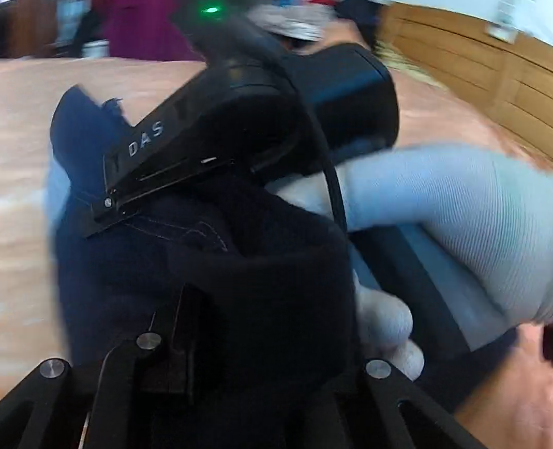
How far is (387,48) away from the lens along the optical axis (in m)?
1.339

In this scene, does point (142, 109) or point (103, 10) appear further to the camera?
point (103, 10)

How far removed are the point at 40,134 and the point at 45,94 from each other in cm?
23.6

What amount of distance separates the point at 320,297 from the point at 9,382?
202 mm

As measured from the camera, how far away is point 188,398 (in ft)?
0.232

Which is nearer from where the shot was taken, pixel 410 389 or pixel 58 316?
pixel 410 389

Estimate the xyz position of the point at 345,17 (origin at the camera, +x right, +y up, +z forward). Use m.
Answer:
(0.389, 0.999, 1.314)

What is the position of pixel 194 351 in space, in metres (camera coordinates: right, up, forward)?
(-0.022, -0.036, 0.082)

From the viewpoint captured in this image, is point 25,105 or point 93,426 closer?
point 93,426

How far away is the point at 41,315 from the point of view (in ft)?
0.611

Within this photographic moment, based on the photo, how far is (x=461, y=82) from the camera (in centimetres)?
109.5

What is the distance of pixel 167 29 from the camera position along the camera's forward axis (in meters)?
1.173

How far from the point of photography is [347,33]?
4.082 feet

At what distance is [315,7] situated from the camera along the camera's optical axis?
1.339m

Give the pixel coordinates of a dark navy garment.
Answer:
(129, 269)

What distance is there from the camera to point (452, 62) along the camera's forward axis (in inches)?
43.77

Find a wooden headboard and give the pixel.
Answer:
(507, 88)

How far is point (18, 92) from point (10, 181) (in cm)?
41.8

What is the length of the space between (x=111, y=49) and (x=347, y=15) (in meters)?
1.161
